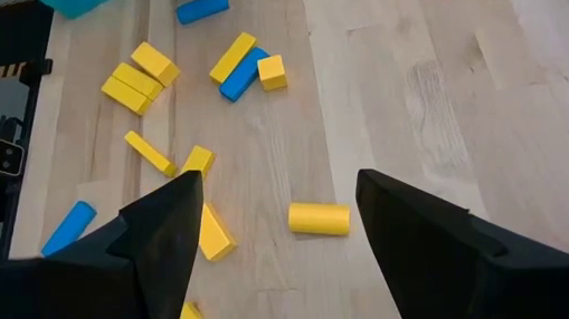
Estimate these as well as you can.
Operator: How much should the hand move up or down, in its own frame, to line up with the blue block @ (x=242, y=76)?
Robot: 2 in down
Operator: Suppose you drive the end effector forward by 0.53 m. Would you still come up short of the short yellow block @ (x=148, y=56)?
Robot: no
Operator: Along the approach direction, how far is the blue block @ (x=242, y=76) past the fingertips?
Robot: 14 in
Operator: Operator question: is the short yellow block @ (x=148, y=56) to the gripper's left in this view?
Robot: yes
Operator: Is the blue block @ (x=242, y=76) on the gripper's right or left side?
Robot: left
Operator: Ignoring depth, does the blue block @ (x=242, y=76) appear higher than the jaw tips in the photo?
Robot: yes
